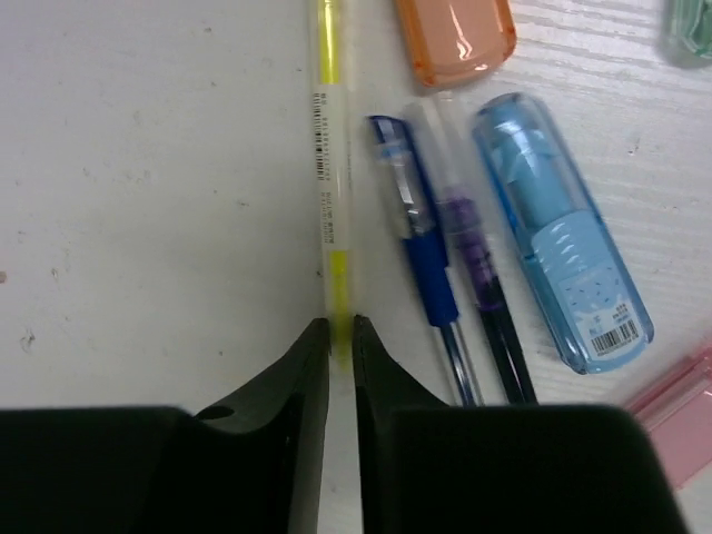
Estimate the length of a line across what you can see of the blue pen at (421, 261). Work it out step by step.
Physical span ≈ 1.2 cm
Edges: (409, 265), (445, 254)
Span in pixels = √((445 - 409)² + (265 - 254)²) = 38 px
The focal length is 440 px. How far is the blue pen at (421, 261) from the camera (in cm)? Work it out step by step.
Distance = focal length × physical span / span in pixels = 440 × 1.2 / 38 = 13.9 cm
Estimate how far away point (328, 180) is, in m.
0.137
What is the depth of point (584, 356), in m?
0.127
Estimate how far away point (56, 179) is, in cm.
15.3
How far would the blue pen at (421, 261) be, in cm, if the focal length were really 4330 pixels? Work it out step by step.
Distance = focal length × physical span / span in pixels = 4330 × 1.2 / 38 = 136.7 cm
